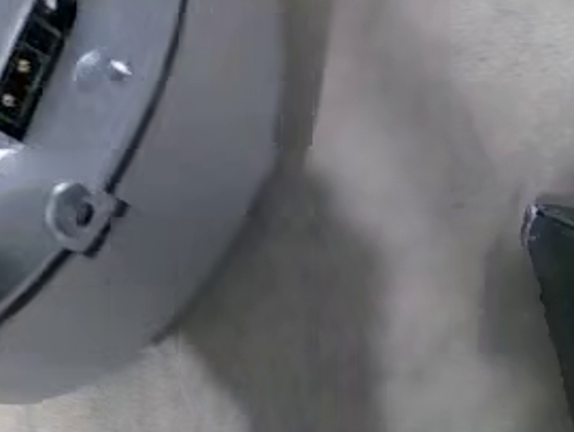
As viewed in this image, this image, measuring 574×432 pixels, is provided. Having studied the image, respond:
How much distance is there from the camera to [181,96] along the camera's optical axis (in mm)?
101

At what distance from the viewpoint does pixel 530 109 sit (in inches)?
4.53

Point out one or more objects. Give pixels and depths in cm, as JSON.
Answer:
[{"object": "housing wall", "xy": [200, 118], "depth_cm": 10.6}]

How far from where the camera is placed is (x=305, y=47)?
0.434 ft

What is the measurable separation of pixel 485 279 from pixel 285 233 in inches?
1.15

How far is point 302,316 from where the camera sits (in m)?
0.121

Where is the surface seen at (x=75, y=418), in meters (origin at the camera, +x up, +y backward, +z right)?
(-0.033, -0.135, -0.035)

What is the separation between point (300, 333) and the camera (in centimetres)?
12.1

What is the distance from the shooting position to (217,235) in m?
0.119

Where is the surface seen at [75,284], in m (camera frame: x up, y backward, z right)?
(-0.008, -0.099, -0.025)

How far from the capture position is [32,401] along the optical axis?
127 millimetres

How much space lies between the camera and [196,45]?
10.2 centimetres

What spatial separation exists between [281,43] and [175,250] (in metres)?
0.036

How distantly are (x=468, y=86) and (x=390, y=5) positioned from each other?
0.019 metres
